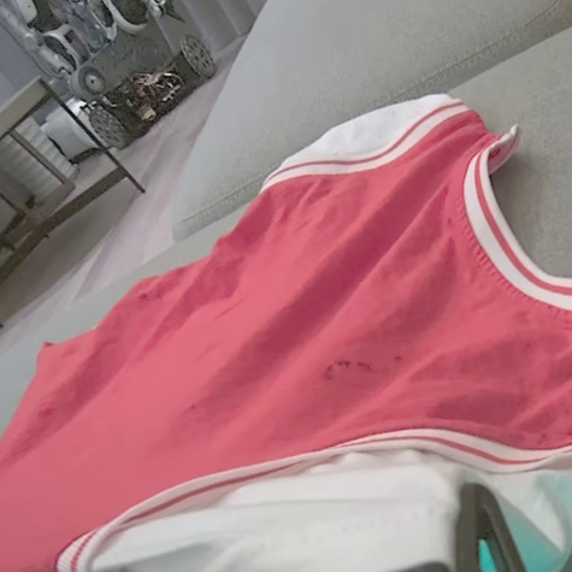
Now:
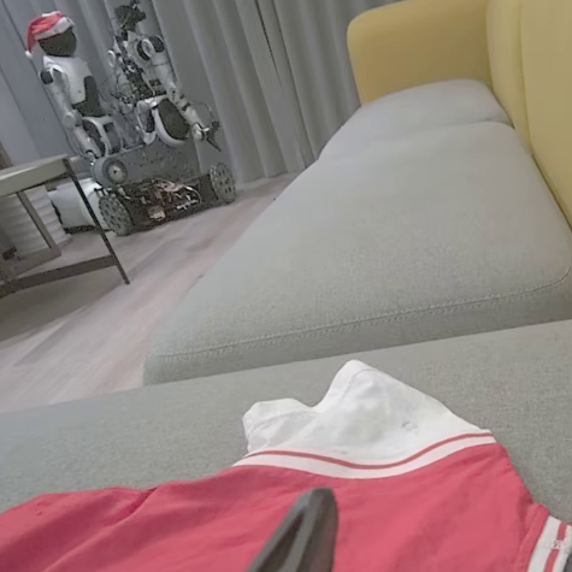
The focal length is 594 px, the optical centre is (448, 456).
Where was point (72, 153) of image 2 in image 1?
[46, 75]
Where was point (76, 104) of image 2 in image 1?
[31, 21]
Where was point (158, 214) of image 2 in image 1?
[148, 114]
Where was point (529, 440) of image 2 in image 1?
[528, 140]
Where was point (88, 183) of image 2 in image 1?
[74, 103]
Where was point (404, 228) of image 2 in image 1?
[377, 9]
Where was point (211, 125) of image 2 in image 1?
out of view
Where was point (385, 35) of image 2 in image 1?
out of view
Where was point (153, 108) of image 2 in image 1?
out of view
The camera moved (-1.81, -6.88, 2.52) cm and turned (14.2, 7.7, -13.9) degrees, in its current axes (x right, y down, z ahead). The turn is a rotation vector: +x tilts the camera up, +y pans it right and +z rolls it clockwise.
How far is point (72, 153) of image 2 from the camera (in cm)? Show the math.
In image 1: (46, 75)
Lens distortion: too large to triangulate
Estimated depth ≈ 345.5 cm
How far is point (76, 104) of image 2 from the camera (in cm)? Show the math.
In image 1: (31, 21)
Lens distortion: too large to triangulate
Estimated depth ≈ 302.7 cm
